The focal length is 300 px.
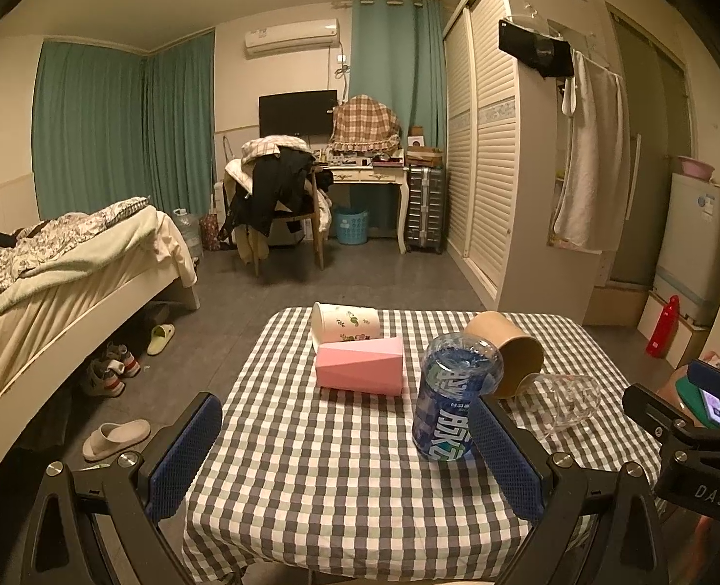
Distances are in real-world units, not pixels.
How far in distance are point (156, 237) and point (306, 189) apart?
3.220 feet

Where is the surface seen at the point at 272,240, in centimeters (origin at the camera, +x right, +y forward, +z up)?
(-73.7, 246.2, 44.9)

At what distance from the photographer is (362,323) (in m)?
0.392

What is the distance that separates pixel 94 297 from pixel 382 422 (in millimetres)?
1143

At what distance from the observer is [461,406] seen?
0.722 feet

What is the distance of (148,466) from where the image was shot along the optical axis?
0.056 metres

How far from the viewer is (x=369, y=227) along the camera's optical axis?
2.757 meters

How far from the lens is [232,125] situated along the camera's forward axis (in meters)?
2.504

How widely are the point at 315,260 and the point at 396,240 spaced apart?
840 millimetres

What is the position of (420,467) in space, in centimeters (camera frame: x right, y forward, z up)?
(5.8, 24.2, -16.1)

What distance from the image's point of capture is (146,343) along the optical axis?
1240mm

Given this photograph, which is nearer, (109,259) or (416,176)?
(109,259)

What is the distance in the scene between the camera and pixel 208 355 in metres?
1.200

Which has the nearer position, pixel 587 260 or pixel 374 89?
pixel 587 260

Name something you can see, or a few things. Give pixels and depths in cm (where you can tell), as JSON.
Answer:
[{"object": "bed", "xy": [62, 269]}, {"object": "white floral paper cup", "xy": [346, 323], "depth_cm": 38.3}, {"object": "pink cup", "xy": [360, 370], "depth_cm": 31.7}, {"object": "brown paper cup", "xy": [509, 350]}, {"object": "wardrobe", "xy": [492, 147], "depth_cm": 149.8}, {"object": "checked tablecloth", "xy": [336, 489], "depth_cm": 22.2}]

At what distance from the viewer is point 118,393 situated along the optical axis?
88.5 cm

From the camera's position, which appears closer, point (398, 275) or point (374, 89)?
point (398, 275)

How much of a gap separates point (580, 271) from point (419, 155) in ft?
4.918
